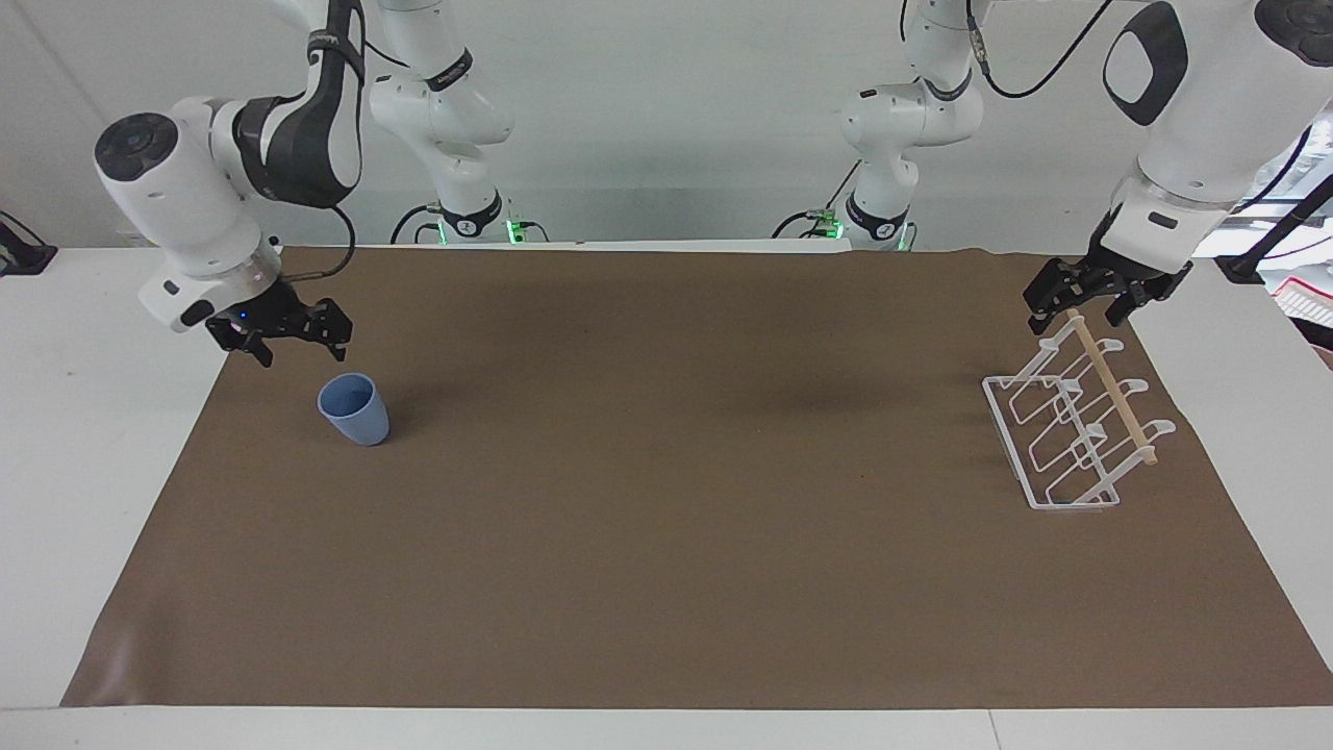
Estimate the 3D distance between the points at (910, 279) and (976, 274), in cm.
12.7
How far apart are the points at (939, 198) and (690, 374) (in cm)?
129.4
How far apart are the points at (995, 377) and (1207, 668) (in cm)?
47.1
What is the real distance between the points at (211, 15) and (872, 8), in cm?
150.4
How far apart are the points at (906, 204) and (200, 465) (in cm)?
130.0
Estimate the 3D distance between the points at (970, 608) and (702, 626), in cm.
35.8
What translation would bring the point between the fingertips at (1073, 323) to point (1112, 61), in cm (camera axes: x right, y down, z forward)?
-6.0, -22.5, -15.1
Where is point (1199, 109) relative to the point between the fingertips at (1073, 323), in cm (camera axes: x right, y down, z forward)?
-4.9, -14.8, -23.3
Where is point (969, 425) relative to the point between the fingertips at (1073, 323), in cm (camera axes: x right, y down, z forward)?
1.6, 13.9, 28.6
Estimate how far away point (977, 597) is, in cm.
86.3
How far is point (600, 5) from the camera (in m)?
1.459
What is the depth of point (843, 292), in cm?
119.0
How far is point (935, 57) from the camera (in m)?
1.008
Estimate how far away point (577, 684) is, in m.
0.794
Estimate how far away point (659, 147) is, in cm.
177.0
